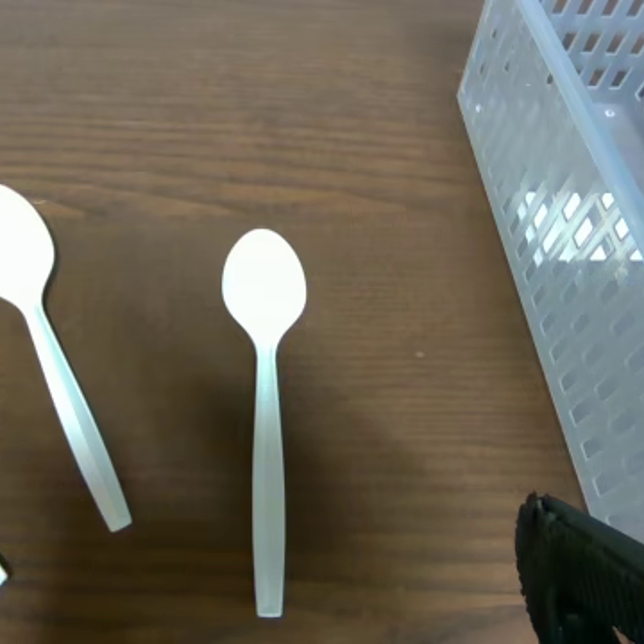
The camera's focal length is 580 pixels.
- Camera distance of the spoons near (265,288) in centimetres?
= 25.9
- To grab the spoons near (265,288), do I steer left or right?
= right
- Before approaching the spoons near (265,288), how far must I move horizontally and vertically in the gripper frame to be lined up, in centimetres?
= right by 1.3, then down by 2.8
